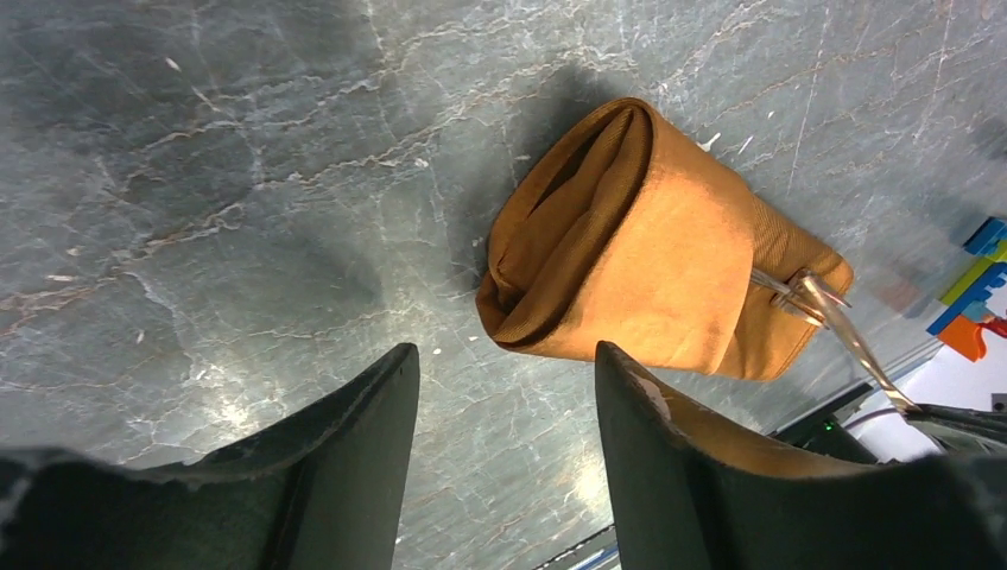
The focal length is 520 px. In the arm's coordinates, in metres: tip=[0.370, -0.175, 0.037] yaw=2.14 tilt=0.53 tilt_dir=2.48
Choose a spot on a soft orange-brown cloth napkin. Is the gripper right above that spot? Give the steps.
Soft orange-brown cloth napkin: pixel (634, 228)
Going straight down, the gripper lands at: (487, 327)
Gap right in the picture ≈ 0.039 m
Gap up in the picture ≈ 0.032 m
Picture right, in the arm's axes = (cos(yaw), sin(yaw)) = (cos(2.14), sin(2.14)) = (-0.539, 0.842)
Picture up, in the arm's axes = (-sin(yaw), cos(yaw)) = (-0.842, -0.539)
Move = gap right × picture right + gap up × picture up = 0.039 × (-0.539, 0.842) + 0.032 × (-0.842, -0.539) = (-0.048, 0.016) m
Target = tip + move = (0.370, -0.175) + (-0.048, 0.016) = (0.322, -0.159) m
Distance to move = √((-0.048)² + 0.016²) = 0.051 m
Lined up (within 0.02 m)? 0.051 ≥ 0.02, so no
